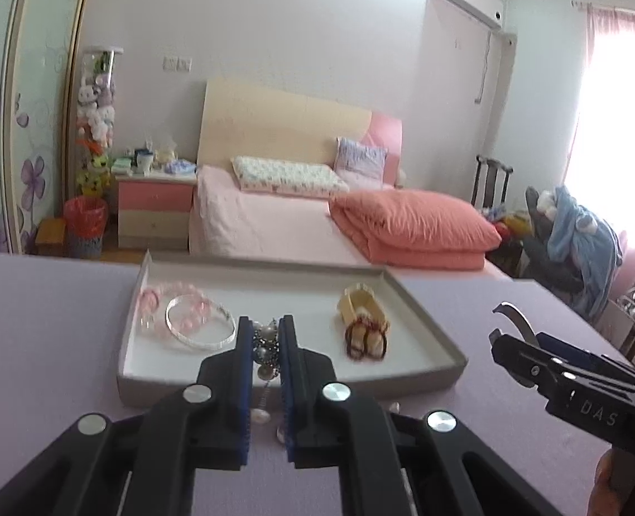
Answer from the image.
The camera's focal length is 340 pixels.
Input: What is the distance between the camera and the nightstand at pixel [154, 206] (m)?
Output: 1.72 m
Input: how far away is the small cream box at pixel [360, 304] from the camera in this shot
I need it in m.
Output: 0.40 m
Input: Out of the bed at pixel [323, 220] and the point at [308, 146], which one is the farther away?
Output: the point at [308, 146]
